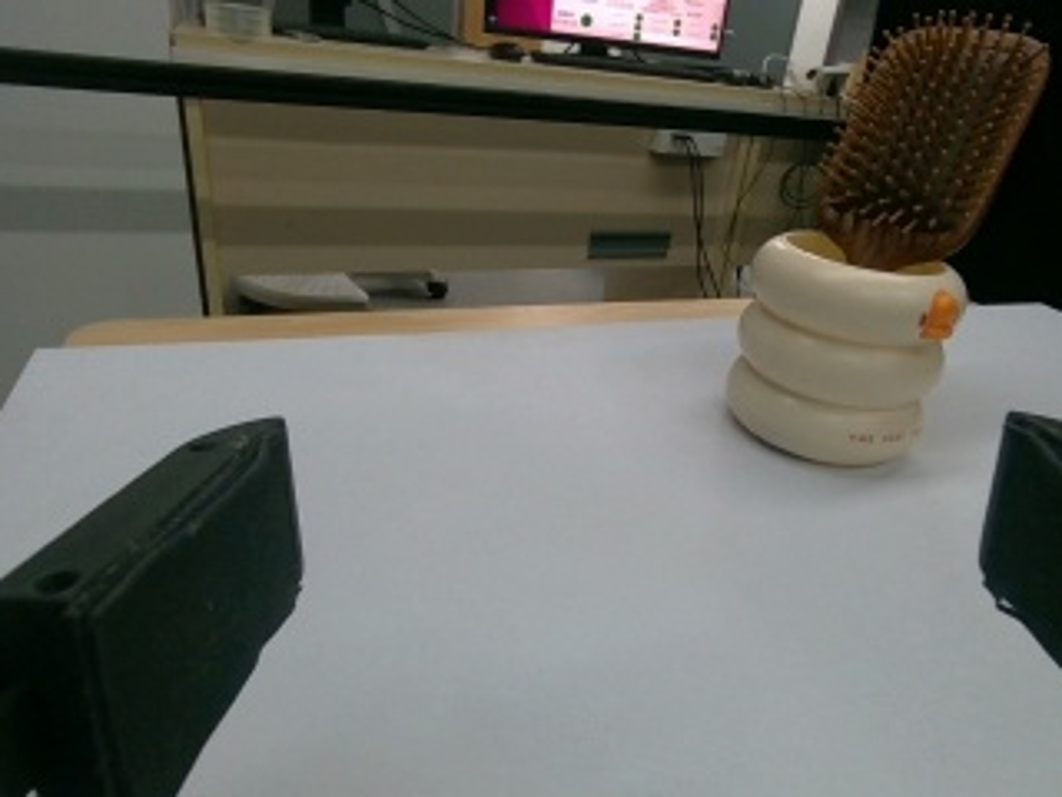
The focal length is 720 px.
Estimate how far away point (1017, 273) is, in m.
1.087
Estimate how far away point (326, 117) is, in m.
1.298
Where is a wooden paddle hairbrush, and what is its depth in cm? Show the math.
Location: (947, 91)
Opposite edges: (850, 105), (1000, 176)
Size in the image = √((1000 − 850)² + (176 − 105)²) = 166 px
Real size ≈ 8.0 cm
Depth = focal length × real size ÷ size in the image = 720 × 8.0 ÷ 166 = 34.7 cm
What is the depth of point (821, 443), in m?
0.346
